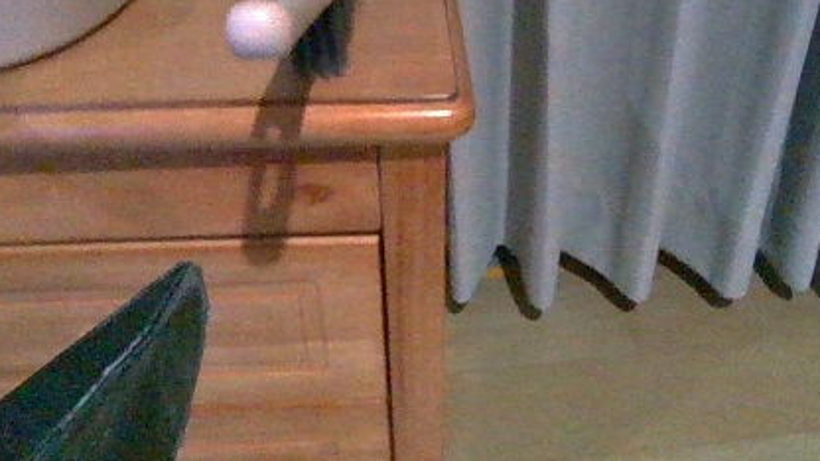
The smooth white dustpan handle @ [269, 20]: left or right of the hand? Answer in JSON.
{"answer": "left"}
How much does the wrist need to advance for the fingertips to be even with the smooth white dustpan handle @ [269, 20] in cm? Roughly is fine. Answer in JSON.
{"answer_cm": 25}
